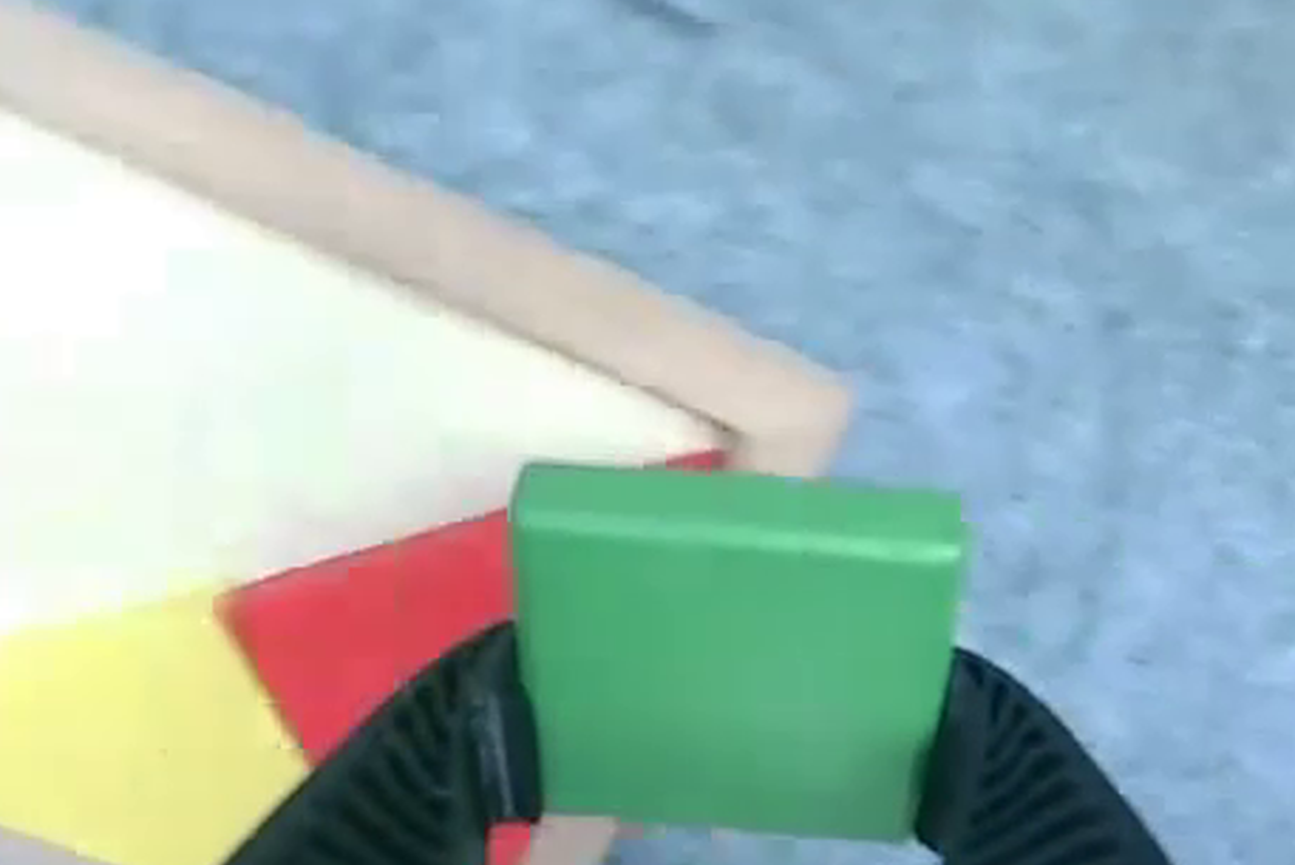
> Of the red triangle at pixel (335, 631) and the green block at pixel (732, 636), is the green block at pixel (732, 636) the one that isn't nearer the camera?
no
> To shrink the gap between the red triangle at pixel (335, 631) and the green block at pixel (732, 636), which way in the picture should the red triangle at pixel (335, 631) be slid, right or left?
right
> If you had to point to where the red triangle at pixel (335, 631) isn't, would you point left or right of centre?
right
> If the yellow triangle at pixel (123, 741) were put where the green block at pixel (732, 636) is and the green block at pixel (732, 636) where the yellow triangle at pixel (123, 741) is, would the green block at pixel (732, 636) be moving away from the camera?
yes
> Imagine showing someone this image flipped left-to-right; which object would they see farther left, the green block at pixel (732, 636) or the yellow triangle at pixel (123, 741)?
the green block
